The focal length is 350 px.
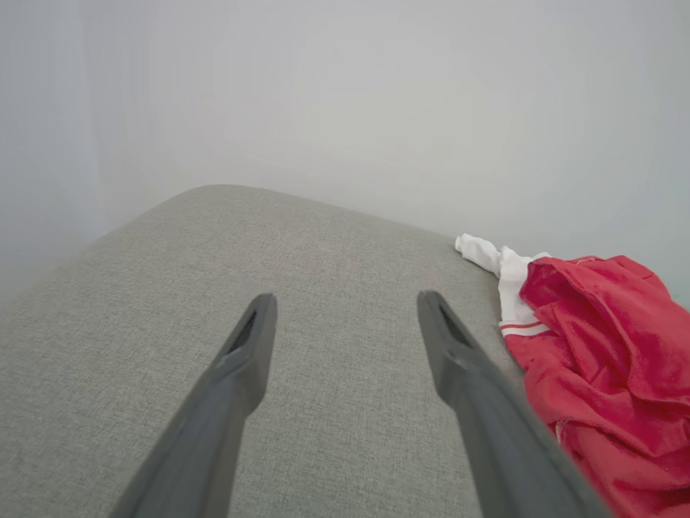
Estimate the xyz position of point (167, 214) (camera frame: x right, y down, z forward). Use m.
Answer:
(-0.213, -0.053, 0.424)

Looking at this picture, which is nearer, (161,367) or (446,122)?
(161,367)

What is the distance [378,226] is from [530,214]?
1.129 feet

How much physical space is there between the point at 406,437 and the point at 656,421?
16.6cm

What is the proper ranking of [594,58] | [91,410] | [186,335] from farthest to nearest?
[594,58], [186,335], [91,410]

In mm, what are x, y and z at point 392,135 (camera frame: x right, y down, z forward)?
(82, -214, 608)

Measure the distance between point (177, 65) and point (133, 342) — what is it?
0.548 metres

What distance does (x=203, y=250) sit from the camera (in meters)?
0.359

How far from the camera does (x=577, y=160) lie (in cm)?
58.7

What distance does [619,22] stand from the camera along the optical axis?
0.481 meters

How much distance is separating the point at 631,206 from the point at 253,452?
72.7cm

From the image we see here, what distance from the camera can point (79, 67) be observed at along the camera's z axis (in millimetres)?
628

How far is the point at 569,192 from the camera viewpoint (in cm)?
61.6

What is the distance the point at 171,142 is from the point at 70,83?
20.2cm

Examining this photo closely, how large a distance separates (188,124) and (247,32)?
201 millimetres

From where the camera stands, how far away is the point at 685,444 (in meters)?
0.208

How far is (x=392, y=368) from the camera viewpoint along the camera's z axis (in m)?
0.270

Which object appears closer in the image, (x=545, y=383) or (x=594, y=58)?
(x=545, y=383)

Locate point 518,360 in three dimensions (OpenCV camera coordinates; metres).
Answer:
(0.142, 0.083, 0.289)

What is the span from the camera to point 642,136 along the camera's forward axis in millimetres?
553

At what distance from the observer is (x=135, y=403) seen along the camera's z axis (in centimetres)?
22.1

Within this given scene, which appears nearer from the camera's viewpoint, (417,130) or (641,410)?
(641,410)

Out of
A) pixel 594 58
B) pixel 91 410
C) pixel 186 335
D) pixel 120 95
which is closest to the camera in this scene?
pixel 91 410
